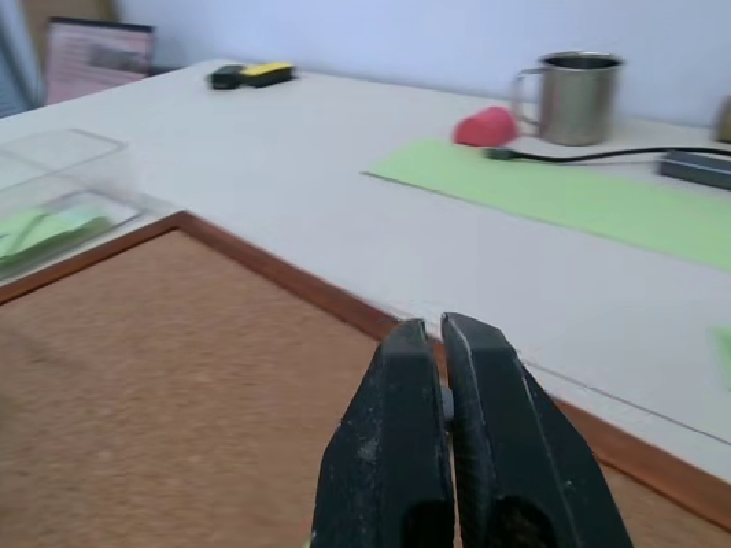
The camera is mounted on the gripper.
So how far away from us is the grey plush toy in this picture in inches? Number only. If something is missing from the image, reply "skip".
skip
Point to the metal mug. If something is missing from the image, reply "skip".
(579, 99)
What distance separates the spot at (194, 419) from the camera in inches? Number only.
9.0
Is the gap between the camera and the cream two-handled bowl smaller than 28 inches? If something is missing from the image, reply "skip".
skip
